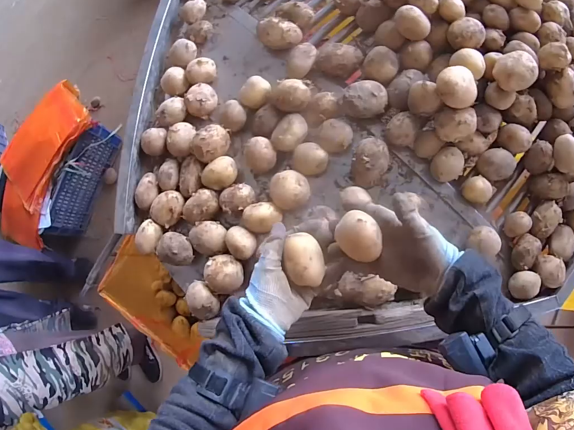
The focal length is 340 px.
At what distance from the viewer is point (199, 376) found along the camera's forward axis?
1.132 ft

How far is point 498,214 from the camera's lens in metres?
0.502

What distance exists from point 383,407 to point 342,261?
0.682 feet

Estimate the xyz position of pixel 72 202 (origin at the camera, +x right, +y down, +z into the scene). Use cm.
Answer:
(-94.8, -3.9, 129.7)

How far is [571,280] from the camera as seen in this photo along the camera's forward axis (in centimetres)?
41.9

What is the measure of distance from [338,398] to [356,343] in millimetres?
233

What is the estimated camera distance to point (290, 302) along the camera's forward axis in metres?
0.396

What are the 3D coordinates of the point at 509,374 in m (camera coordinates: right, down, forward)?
(0.227, 0.176, 0.280)

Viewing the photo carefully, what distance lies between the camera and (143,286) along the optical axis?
34.19 inches

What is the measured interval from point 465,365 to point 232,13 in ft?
2.275

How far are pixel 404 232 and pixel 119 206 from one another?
0.466m

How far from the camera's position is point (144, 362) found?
1292mm

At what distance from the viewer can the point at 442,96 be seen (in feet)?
1.424

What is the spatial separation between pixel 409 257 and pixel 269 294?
0.165 m

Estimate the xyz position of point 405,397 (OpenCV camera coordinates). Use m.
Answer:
(0.087, 0.145, 0.230)

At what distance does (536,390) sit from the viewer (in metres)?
0.248

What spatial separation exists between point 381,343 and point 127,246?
1.678ft

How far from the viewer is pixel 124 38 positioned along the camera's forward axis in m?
1.454
